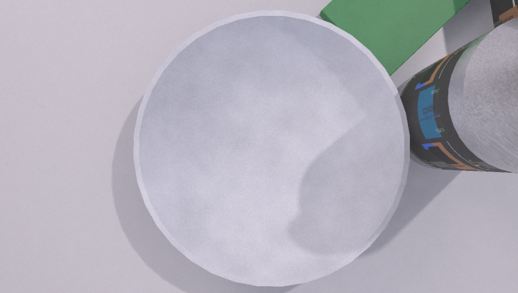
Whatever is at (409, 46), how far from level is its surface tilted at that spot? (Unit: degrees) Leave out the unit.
0

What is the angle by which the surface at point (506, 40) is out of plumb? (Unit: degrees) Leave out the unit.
32

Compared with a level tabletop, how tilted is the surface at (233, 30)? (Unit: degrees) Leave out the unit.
65

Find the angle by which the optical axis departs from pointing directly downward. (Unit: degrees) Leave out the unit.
2

